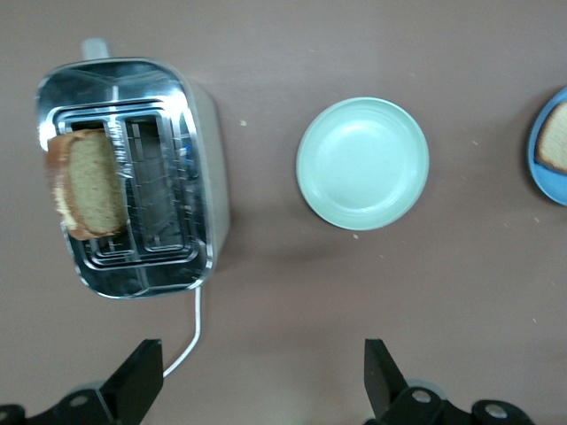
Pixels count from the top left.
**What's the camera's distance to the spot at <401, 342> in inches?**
Maybe 24.3 in.

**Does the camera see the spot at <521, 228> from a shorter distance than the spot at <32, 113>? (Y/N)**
N

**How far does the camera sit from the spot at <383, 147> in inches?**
20.8 in from the camera.

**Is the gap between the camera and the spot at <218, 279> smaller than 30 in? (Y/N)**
Y

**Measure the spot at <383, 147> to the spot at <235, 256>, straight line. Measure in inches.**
It comes to 11.5 in.

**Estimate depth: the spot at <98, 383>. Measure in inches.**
Around 23.7 in.

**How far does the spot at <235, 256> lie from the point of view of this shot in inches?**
Maybe 22.2 in.

